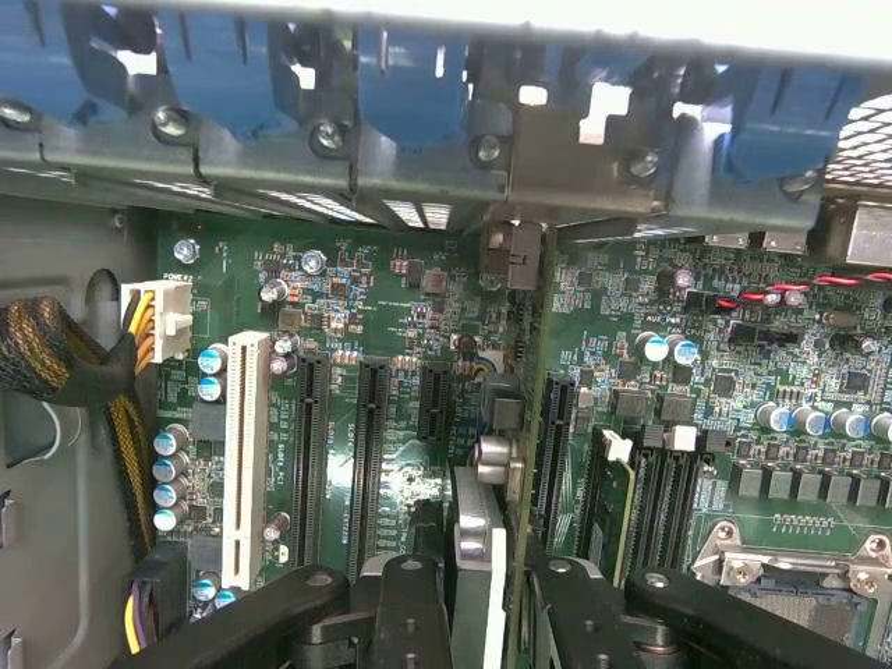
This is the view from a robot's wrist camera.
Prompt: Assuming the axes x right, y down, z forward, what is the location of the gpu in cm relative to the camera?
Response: (0.7, 4.4, 11.8)

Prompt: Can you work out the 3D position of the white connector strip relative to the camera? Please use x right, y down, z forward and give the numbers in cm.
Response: (-6.4, 3.9, 17.9)

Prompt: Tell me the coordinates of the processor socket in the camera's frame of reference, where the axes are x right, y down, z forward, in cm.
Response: (12.6, 8.3, 19.6)

